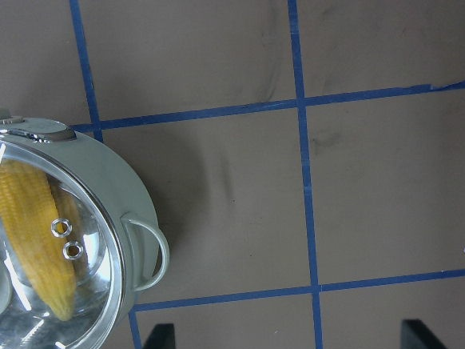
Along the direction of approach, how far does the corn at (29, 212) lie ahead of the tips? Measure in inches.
approximately 8.3in
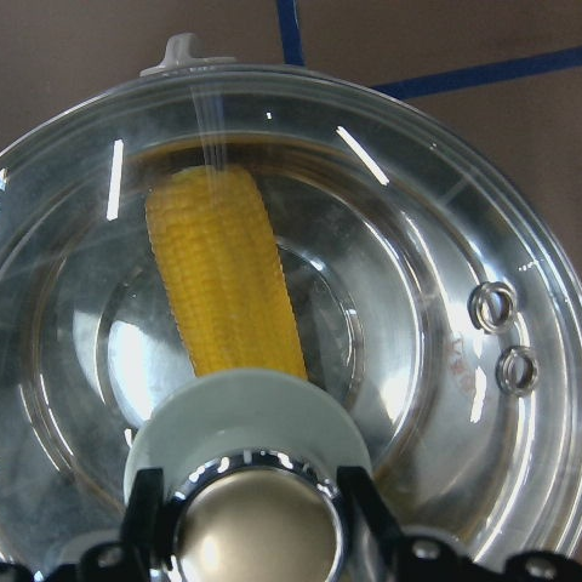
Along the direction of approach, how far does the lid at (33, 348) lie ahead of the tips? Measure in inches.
approximately 3.1in
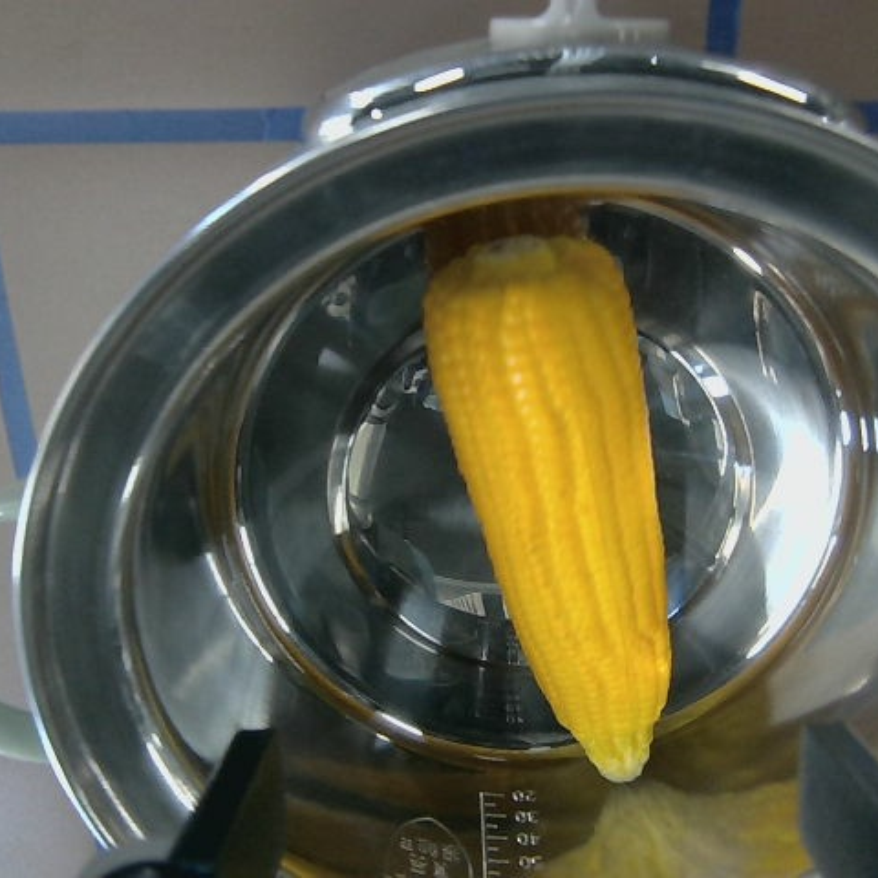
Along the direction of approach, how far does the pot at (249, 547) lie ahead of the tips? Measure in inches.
approximately 3.7in
